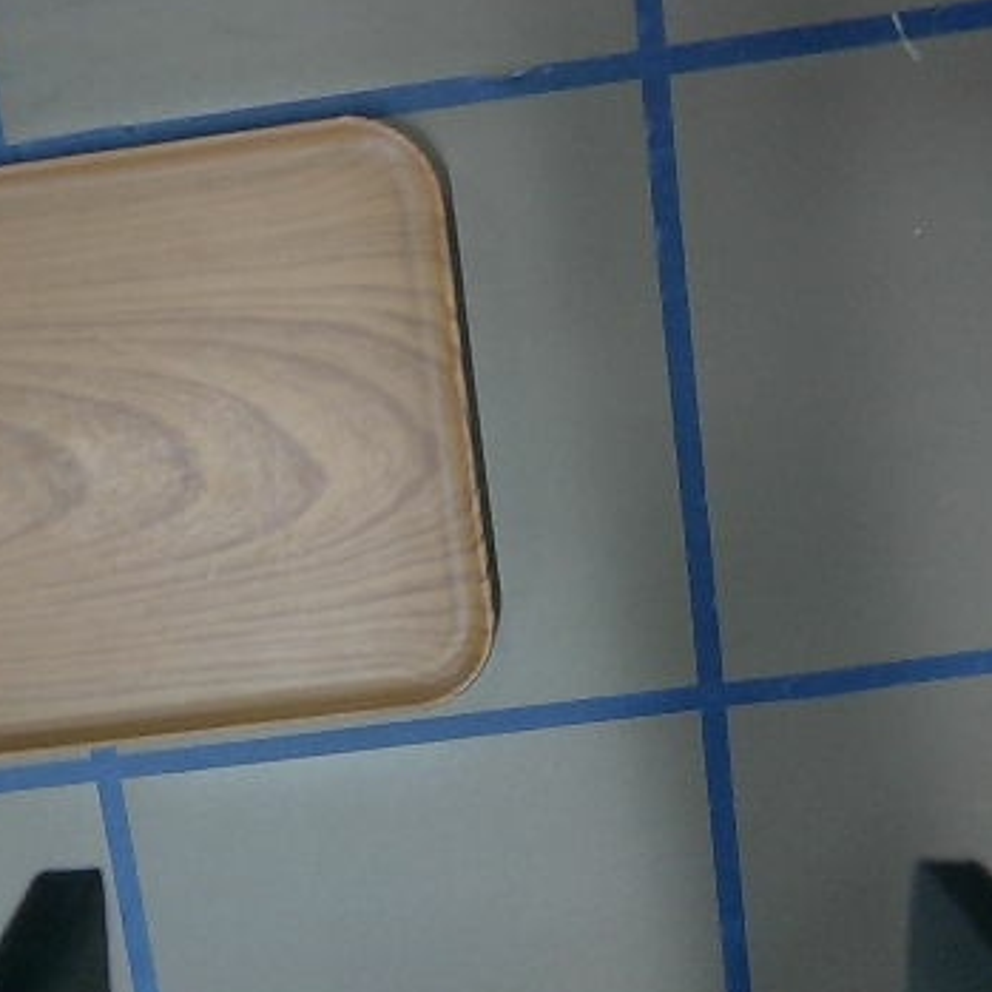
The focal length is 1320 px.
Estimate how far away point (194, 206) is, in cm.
48.4
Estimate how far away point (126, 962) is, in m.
0.545
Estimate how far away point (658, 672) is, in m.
0.515
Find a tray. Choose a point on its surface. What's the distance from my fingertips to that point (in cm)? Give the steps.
Where the fingertips would meet: pixel (499, 898), depth ≈ 16.0 cm
Tray: pixel (58, 450), depth ≈ 50.3 cm
Ahead = object depth - fingertip depth = 50.3 - 16.0 = 34.3 cm
Right of the fingertips ≈ -14.2 cm
Down from the fingertips ≈ -4.8 cm
Straight-line distance = sqrt(ahead^2 + right^2 + down^2) = sqrt(34.3^2 + (-14.2)^2 + (-4.8)^2) = 37.4 cm
